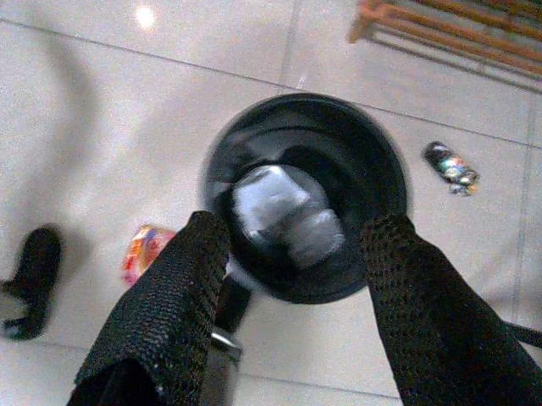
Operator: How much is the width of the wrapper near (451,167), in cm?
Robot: Around 5.2 cm across.
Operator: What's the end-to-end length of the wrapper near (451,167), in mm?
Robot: It's 130 mm long.
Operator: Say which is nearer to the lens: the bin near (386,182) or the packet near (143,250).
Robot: Looks like the bin.
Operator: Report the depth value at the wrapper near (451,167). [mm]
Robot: Roughly 670 mm.
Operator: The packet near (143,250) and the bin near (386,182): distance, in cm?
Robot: roughly 41.3 cm
